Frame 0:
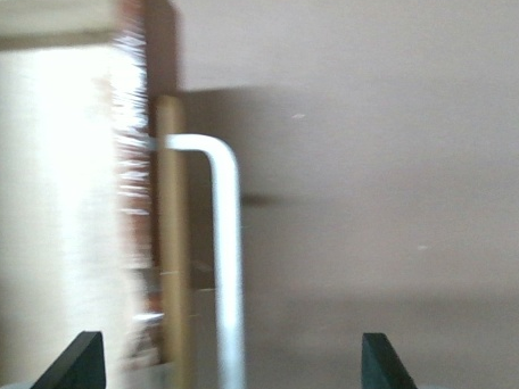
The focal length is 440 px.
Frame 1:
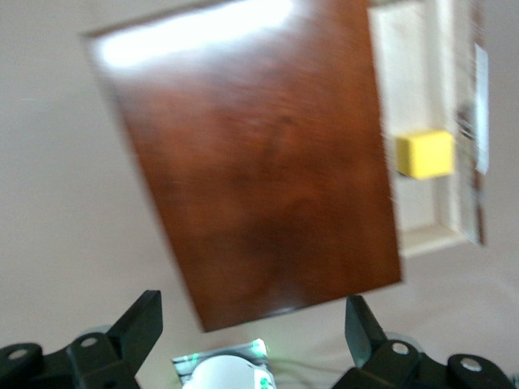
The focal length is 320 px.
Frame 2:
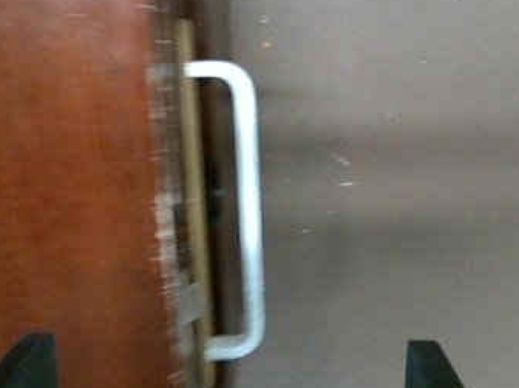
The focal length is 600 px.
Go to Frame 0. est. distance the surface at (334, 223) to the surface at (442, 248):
8.6 centimetres
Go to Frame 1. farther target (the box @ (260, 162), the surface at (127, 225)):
the surface at (127, 225)
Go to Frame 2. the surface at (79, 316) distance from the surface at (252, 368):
27.6 centimetres
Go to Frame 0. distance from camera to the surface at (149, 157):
19.2 centimetres
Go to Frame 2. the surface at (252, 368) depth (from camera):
52.5 centimetres
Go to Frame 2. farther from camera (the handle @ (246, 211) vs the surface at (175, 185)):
the handle @ (246, 211)
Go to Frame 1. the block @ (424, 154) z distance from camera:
37.9 centimetres
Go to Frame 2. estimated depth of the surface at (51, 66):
24.0 centimetres
